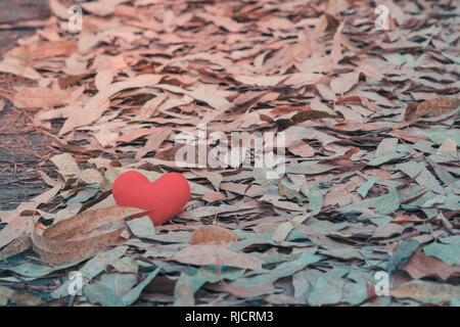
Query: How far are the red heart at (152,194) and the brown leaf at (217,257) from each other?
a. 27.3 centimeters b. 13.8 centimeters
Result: b.
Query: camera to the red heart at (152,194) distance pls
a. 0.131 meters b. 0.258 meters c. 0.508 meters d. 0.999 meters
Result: d.
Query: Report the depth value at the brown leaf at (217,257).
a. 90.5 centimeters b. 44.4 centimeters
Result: a.
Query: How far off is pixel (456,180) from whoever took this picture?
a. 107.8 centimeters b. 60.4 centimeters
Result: a.
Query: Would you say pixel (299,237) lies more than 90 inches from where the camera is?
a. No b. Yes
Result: a.
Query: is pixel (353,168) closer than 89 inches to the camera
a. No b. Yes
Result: b.
